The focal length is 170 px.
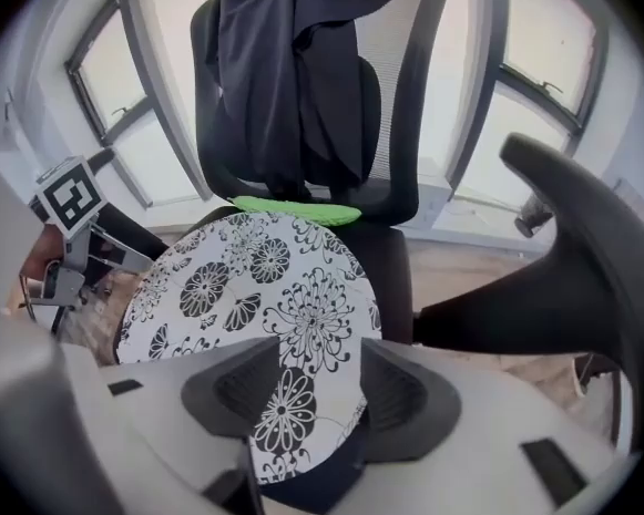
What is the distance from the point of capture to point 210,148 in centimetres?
28.8

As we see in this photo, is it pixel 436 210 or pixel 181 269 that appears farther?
pixel 436 210

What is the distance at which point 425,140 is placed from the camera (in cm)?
67.5

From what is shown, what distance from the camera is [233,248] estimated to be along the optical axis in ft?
0.879

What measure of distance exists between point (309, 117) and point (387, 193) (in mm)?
170

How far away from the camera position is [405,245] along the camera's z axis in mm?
298

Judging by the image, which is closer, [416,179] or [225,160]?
[416,179]

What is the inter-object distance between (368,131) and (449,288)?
31.49 inches

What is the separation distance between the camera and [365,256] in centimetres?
26.5

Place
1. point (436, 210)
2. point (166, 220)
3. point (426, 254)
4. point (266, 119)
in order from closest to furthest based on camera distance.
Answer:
point (266, 119)
point (436, 210)
point (426, 254)
point (166, 220)

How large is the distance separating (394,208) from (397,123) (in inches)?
5.36

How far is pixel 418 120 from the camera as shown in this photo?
17.8 cm

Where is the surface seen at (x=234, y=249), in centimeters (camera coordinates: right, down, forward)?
(-15.0, -1.3, 26.7)

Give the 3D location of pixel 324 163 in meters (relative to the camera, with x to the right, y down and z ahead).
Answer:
(0.004, -0.153, 0.251)

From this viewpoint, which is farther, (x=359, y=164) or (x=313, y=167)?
(x=313, y=167)

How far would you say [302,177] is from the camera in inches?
11.21

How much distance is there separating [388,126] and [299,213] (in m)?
0.194

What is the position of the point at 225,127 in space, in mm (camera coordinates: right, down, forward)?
(-186, -255, 250)

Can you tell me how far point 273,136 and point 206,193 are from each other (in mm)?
1183

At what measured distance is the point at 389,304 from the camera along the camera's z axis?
0.220 metres

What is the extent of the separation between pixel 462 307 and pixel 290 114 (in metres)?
0.345

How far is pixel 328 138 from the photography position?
0.221 m

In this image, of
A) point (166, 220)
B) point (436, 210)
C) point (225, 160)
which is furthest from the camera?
point (166, 220)
